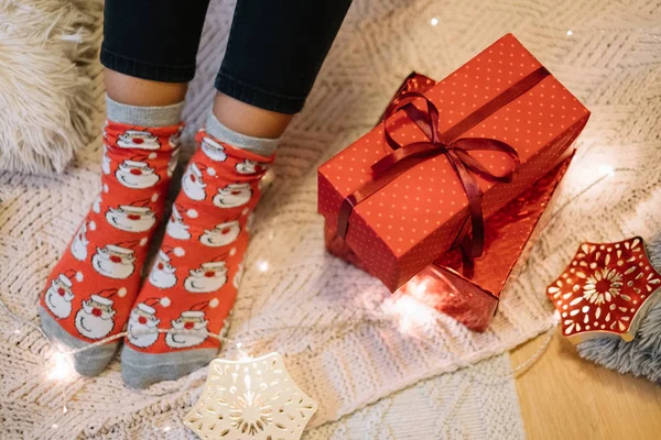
1. Can you see whether pixel (629, 66) or the gray sock cuff seen at (143, 113) is farther from the camera? Use a full sentence.
Comparing how far pixel (629, 66) and the gray sock cuff seen at (143, 113) are from the camera, the farther is pixel (629, 66).
2. Give me the depth of the ribbon tail seen at (474, 208). [inches] Use a full sentence.
The ribbon tail seen at (474, 208) sits 37 inches from the camera.
3. what is distance of the red santa sock seen at (112, 238) to the camera
[inches] Use a full sentence.
Looking through the camera, the red santa sock seen at (112, 238) is about 42 inches away.
4. How far from the camera would you say pixel (651, 352) is (inches)? Use a full sentence.
The distance from the camera to pixel (651, 352) is 41 inches.
